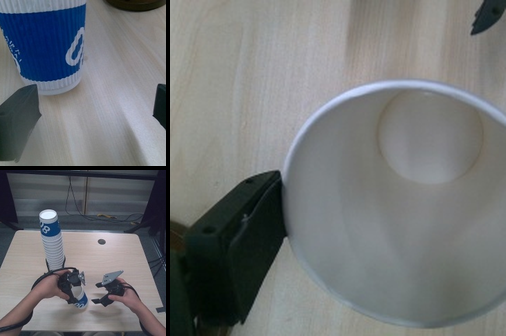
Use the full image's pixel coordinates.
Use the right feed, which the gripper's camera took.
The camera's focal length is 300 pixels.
### Work out how far the point at column 281, row 207 is from the cup at pixel column 417, row 231. [millimeters] Answer in JSON.
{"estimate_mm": 60}

### Depth-wise, the point at column 314, row 126 or the cup at pixel column 417, row 231: which comes first? Answer in JSON.
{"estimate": "point at column 314, row 126"}

### Length of the straight line joining the point at column 432, row 306 and the point at column 354, row 132? [millimeters] Answer in JSON.
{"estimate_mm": 71}

### Depth to the point at column 354, row 132, please. [millimeters] Answer in JSON.
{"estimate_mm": 127}

### Is the point at column 432, row 306 less than 200 mm away from where the picture was taken? Answer in JSON.
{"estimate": true}

